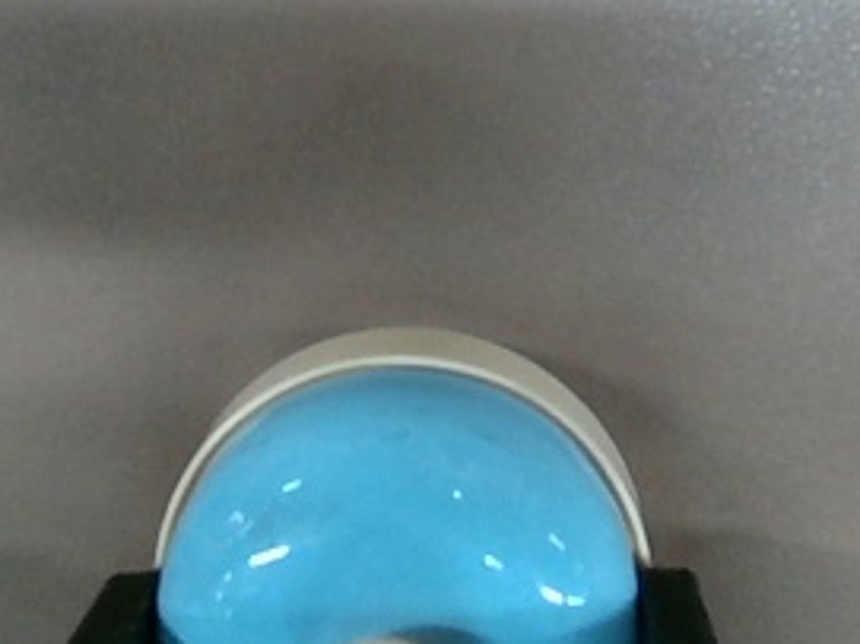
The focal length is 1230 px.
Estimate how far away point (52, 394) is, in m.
0.16
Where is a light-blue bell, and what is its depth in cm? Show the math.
Position in the image: (398, 553)
Endpoints: (160, 602), (633, 602)
Span in the image = 633 - 160 = 473 px
Actual span ~ 5.1 cm
Distance = focal length * actual span / span in the image = 1230 * 5.1 / 473 = 13.3 cm
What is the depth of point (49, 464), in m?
0.16
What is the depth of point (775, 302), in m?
0.16
